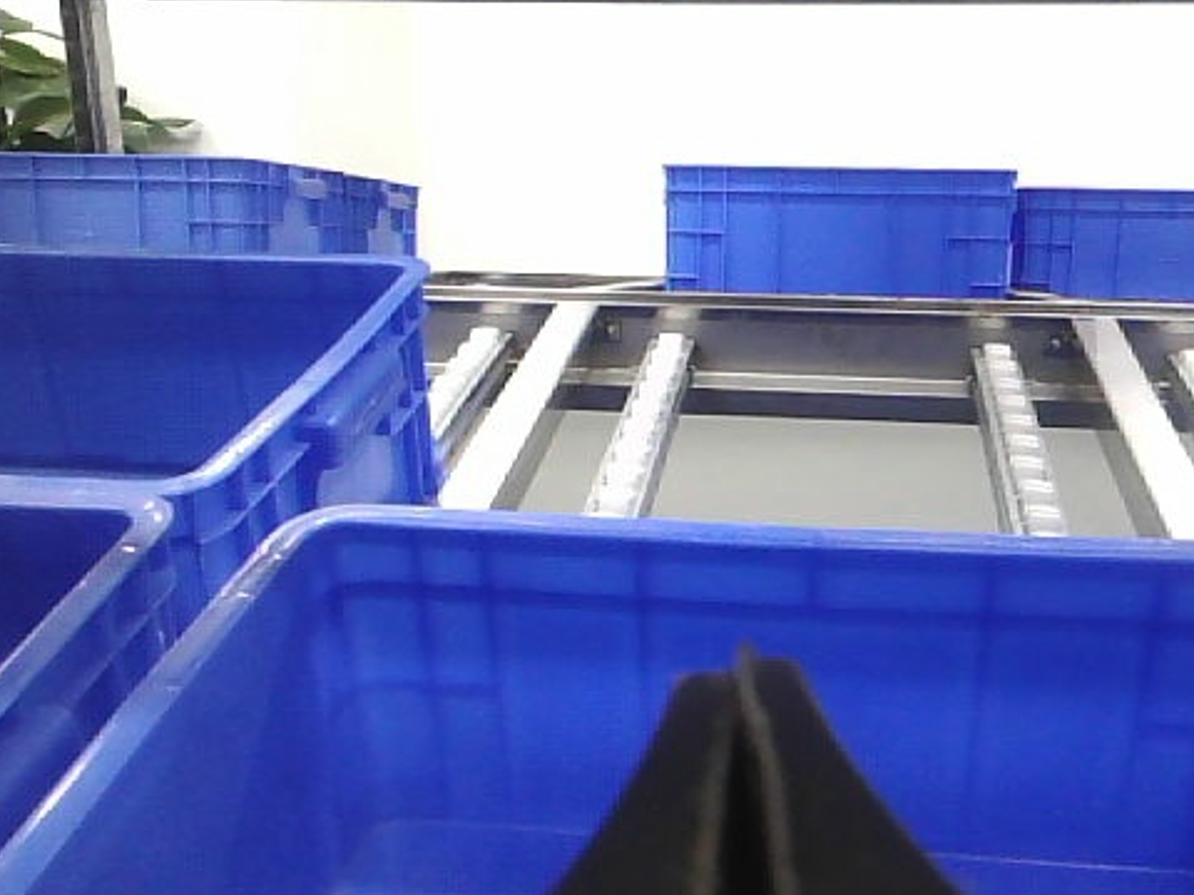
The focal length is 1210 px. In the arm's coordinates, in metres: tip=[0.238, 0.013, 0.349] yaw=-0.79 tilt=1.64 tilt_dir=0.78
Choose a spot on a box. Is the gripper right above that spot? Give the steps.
Box: pixel (1045, 704)
Where the gripper would land: below the image
Error right in the image ~ 0.113 m
Error up in the image ~ 0.333 m
Image right, in the arm's axes = (cos(yaw), sin(yaw)) = (cos(-0.79), sin(-0.79)) = (0.704, -0.710)
Image up, in the arm's axes = (-sin(yaw), cos(yaw)) = (0.710, 0.704)
Move = error right * image right + error up * image up = 0.113 * (0.704, -0.710) + 0.333 * (0.710, 0.704) = (0.316, 0.154) m
Goal = tip + move = (0.238, 0.013) + (0.316, 0.154) = (0.554, 0.167) m
Distance to move = sqrt(0.316**2 + 0.154**2) = 0.352 m
Lined up (within 0.02 m)? 0.352 >= 0.02, so no
